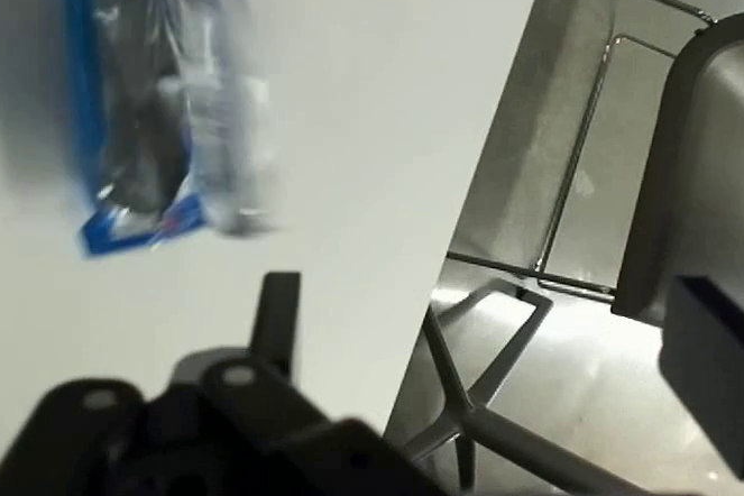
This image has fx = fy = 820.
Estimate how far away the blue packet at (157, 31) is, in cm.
24.8
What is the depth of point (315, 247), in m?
0.340
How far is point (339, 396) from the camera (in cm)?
38.1
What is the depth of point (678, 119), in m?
1.206
